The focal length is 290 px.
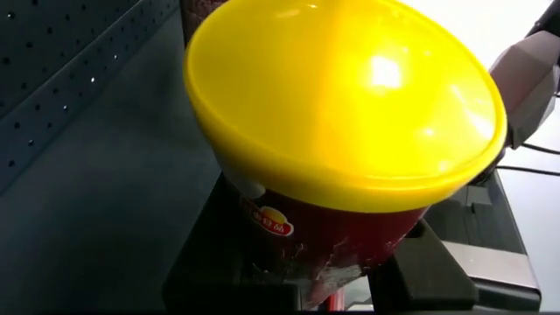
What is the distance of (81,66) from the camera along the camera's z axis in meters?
0.30

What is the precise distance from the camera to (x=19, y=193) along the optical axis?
24.8cm

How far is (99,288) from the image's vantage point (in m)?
0.21

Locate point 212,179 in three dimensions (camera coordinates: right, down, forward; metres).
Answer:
(-0.065, 0.016, 0.276)

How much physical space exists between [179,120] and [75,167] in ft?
0.35

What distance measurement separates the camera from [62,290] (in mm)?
208

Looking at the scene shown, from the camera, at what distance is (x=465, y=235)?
47.5cm

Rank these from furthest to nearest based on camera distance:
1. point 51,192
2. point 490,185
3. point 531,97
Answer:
point 490,185 > point 531,97 > point 51,192

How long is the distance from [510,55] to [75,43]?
53.1cm

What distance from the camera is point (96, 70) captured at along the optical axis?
0.32m

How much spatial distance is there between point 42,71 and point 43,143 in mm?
66

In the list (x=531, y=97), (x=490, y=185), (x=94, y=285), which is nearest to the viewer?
(x=94, y=285)

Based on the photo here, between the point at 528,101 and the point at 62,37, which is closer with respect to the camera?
the point at 62,37

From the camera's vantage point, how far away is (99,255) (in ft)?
0.74

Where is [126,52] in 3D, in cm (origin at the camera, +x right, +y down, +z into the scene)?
(-19.5, -14.0, 36.3)

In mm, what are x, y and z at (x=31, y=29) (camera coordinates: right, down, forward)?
(-209, -114, 242)

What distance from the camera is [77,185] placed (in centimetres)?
25.6

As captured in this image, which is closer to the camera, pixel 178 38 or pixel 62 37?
pixel 62 37

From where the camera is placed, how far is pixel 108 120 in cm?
30.5

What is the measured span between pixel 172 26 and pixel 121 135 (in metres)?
0.23

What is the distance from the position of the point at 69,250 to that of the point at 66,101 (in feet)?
0.51

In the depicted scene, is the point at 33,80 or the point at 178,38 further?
the point at 178,38
